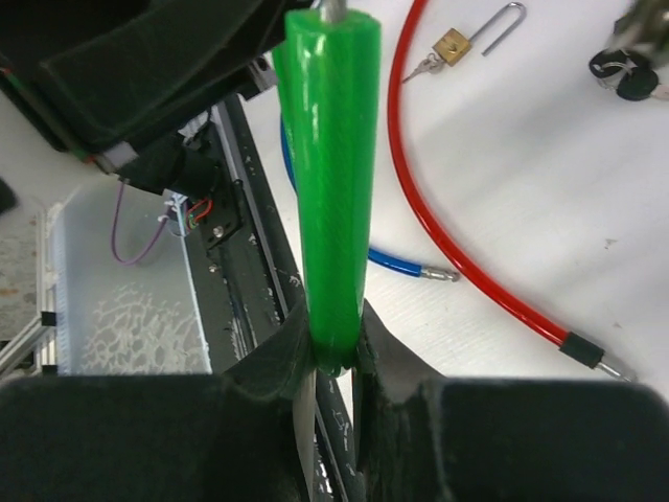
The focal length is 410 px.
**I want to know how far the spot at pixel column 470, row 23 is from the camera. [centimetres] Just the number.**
40.4

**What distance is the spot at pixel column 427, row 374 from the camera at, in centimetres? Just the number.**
7.8

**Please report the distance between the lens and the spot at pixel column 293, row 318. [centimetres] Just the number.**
11.7

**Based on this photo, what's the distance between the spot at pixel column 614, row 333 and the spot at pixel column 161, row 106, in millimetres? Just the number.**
316

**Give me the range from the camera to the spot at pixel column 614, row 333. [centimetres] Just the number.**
28.8

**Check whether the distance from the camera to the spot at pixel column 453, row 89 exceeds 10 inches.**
yes

